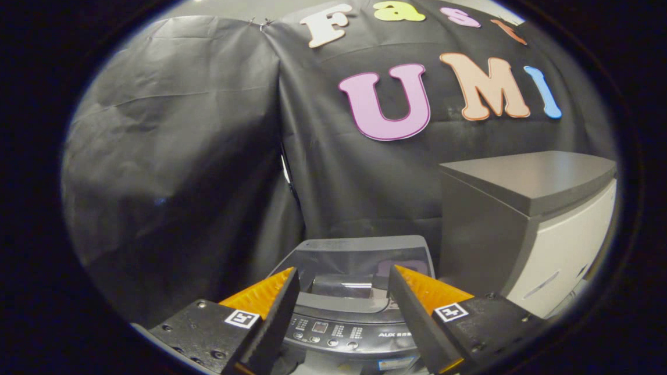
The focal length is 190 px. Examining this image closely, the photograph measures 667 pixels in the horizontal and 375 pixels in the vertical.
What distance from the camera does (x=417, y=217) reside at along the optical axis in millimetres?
341

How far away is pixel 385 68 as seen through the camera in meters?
0.28

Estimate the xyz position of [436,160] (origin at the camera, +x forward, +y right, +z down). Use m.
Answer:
(0.309, 0.187, -0.058)

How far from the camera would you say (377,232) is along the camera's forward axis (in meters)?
0.37

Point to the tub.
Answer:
(343, 285)

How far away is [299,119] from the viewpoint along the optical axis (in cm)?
37.3

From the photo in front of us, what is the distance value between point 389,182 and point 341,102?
204 millimetres

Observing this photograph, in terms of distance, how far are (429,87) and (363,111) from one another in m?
0.14

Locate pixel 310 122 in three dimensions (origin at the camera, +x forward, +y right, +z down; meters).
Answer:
(0.370, -0.049, -0.154)

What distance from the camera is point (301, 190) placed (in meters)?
0.40

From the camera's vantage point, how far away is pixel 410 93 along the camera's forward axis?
28.5 cm

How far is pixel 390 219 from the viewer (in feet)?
1.18

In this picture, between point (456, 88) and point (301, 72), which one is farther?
point (301, 72)

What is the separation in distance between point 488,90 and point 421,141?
0.636ft

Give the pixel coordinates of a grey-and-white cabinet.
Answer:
(526,219)

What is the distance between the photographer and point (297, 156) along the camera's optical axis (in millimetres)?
390

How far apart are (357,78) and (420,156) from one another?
21.0 centimetres
